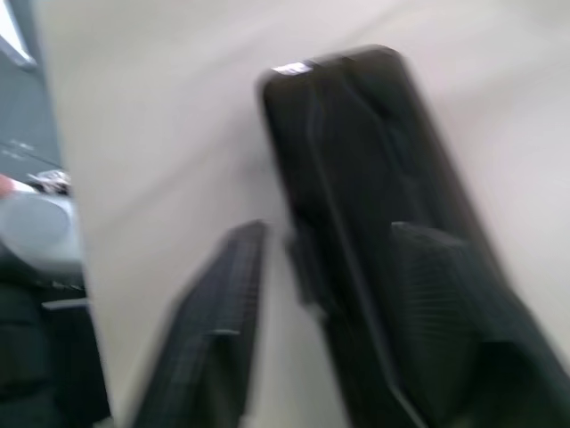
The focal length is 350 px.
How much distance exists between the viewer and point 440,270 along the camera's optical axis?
7.0 centimetres

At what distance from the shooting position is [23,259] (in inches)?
12.63

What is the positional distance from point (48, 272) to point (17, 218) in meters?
0.063

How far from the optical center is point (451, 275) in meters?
0.067

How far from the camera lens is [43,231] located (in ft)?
1.172

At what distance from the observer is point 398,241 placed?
9.2 cm

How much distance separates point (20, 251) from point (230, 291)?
349mm

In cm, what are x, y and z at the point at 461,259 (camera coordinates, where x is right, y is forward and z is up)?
(3.6, 7.0, -0.9)

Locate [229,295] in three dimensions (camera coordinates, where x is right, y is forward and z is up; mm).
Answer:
(-9, 65, -15)

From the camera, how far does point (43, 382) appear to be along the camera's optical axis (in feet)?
0.870

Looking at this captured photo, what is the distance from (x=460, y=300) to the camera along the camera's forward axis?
6.3cm

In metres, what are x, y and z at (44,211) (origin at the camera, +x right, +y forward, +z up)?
(-0.254, 0.373, 0.001)

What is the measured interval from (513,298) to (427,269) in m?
0.016

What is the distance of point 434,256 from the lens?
0.074 metres

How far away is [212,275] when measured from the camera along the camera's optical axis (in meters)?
0.070
